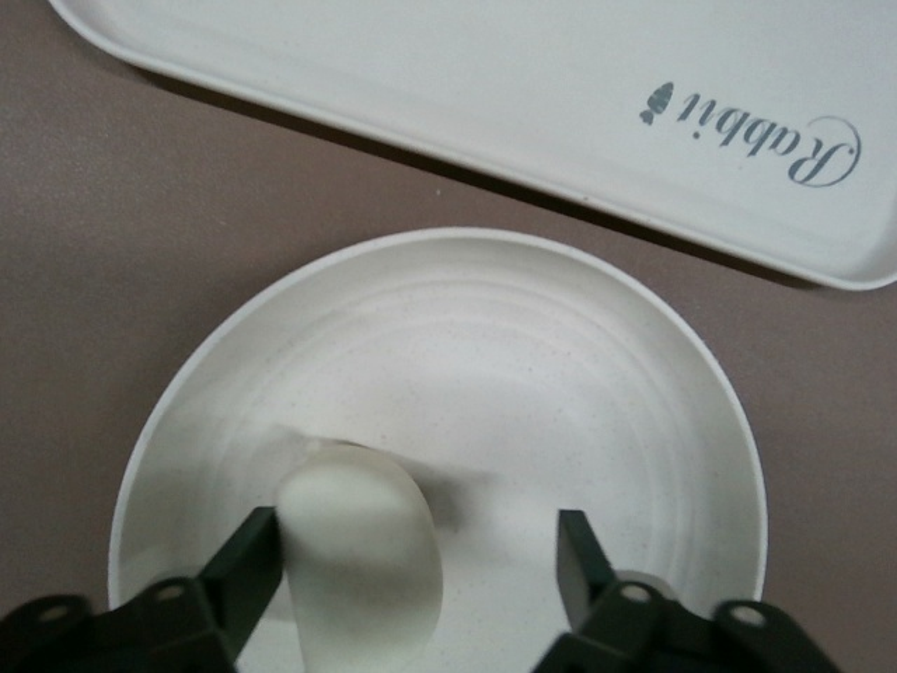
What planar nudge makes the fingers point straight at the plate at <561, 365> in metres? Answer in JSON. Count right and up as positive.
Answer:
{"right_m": 0.046, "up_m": 0.053}
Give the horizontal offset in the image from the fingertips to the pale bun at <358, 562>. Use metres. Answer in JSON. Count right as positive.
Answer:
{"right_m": -0.014}
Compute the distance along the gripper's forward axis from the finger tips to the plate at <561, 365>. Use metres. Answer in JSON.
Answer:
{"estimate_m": 0.019}
